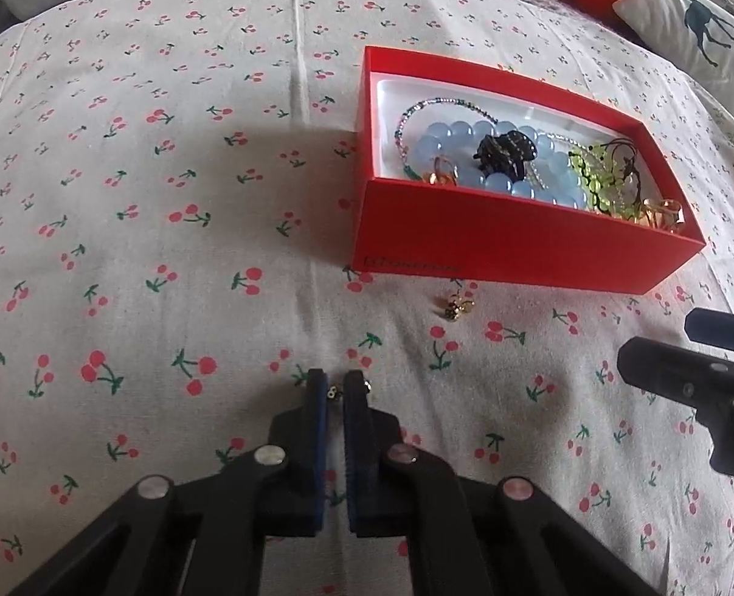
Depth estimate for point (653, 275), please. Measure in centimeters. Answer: That's 15.8 centimeters.
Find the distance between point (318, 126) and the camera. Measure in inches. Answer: About 7.5 inches.
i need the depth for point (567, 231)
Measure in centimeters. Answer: Somewhere near 13.0 centimeters.
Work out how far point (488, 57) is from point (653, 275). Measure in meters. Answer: roughly 0.227 meters
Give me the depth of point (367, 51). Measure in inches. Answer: About 5.8 inches from the camera.
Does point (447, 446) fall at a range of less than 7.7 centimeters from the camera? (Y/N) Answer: N
